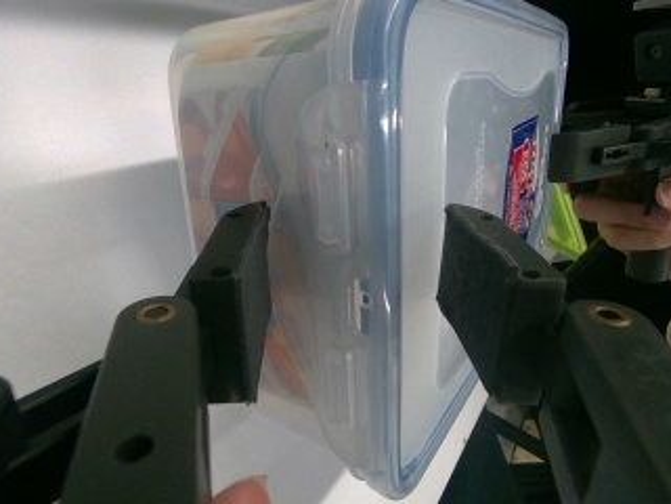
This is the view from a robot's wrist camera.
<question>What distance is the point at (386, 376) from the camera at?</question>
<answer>approximately 4.4 inches</answer>
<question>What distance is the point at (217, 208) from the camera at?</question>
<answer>approximately 5.5 inches</answer>
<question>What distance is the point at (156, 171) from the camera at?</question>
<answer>approximately 6.1 inches</answer>
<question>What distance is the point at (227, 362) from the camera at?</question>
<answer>approximately 3.3 inches</answer>
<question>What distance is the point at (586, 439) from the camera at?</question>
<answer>approximately 2.8 inches</answer>
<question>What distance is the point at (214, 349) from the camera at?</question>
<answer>approximately 3.2 inches</answer>
